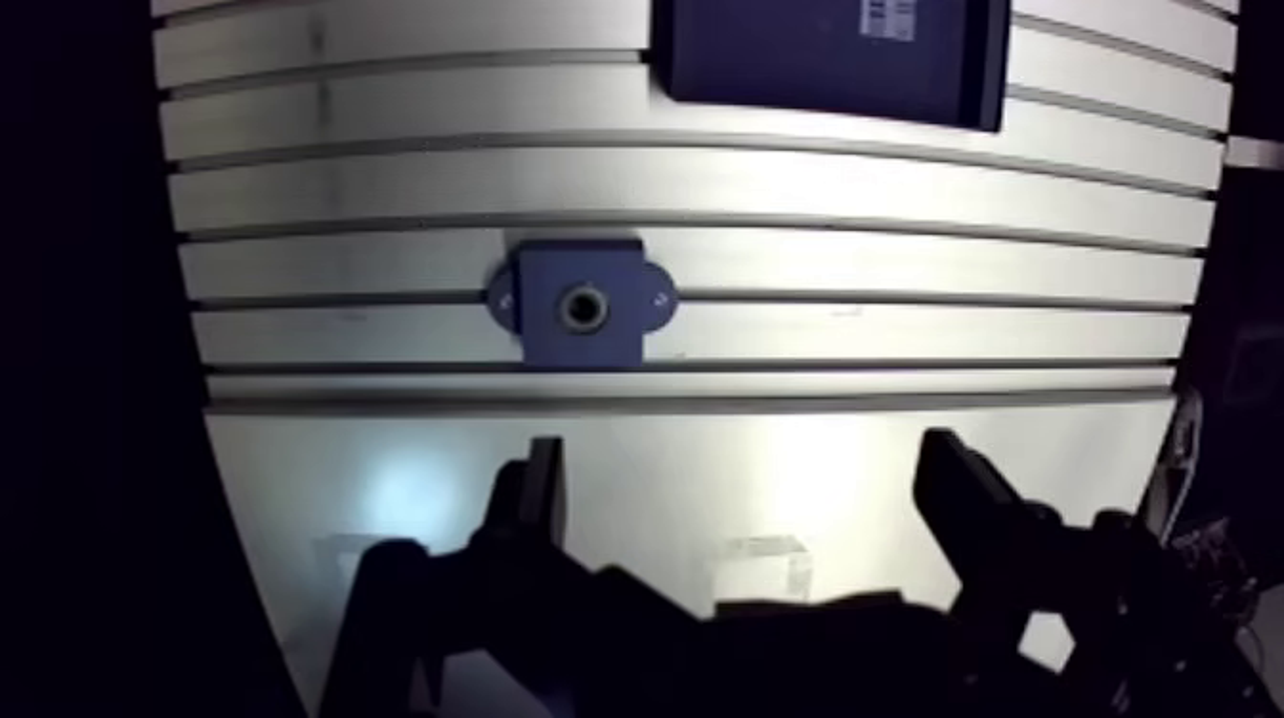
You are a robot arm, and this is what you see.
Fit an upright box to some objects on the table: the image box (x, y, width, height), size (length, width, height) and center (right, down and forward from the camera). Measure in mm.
blue mounting block: [487, 239, 191, 131]; [116, 79, 22]; [-37, -36, 453] mm

